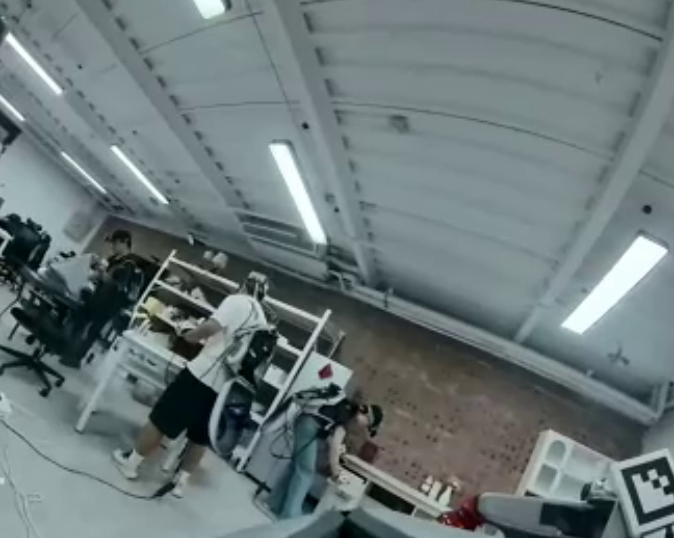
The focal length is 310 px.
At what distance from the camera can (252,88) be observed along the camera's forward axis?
2699 mm

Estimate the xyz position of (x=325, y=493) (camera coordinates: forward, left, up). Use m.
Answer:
(2.465, 0.116, -2.104)

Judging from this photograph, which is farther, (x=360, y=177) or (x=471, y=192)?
(x=360, y=177)

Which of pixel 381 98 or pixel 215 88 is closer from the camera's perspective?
pixel 381 98

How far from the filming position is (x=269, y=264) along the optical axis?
5.049m

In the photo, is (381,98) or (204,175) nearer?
(381,98)

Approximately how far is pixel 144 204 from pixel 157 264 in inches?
52.32

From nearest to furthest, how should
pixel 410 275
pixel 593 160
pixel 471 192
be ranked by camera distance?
pixel 593 160 < pixel 471 192 < pixel 410 275

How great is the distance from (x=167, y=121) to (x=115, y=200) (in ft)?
10.578

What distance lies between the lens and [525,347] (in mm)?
3107

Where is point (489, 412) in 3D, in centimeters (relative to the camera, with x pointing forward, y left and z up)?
(311.0, -177.6, -156.3)

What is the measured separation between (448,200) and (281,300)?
2821mm

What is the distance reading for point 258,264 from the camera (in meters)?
5.090

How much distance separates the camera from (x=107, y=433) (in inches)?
74.58

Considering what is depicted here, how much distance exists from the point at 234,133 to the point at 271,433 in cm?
317.4

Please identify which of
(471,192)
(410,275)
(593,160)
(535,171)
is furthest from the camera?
(410,275)

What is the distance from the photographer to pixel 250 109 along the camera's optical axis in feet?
9.637

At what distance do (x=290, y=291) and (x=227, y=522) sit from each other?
10.924 ft

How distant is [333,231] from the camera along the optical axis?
3919mm

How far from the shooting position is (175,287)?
468.4 centimetres

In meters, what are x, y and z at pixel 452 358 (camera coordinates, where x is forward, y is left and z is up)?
(3.574, -1.413, -1.040)

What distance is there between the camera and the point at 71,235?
500.7cm

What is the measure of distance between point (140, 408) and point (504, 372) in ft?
13.989
